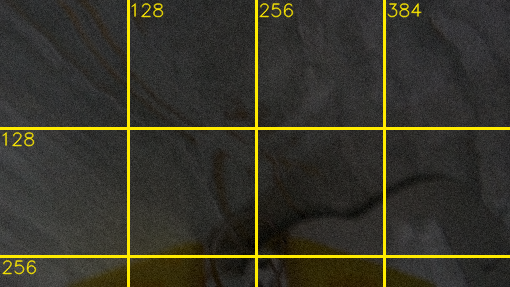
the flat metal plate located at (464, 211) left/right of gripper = right
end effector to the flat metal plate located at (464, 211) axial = 17 mm
